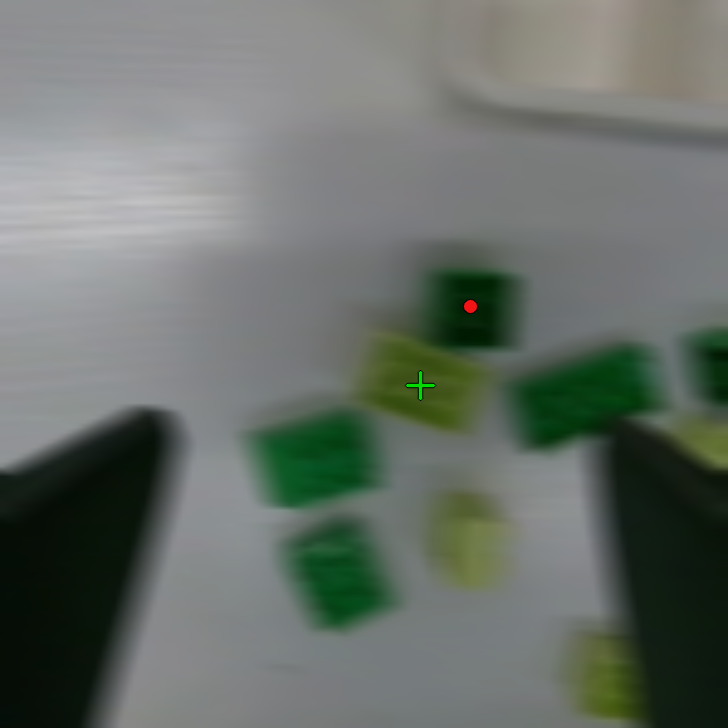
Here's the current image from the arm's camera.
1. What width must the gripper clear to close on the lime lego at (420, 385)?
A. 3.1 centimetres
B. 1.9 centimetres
A
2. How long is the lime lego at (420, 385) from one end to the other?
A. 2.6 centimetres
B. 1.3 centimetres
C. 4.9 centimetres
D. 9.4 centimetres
C
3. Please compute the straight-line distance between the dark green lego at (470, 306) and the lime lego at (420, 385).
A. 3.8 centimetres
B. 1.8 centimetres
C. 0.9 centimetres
A
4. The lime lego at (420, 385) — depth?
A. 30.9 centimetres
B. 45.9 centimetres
A
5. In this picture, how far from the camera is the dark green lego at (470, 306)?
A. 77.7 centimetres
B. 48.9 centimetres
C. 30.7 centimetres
C
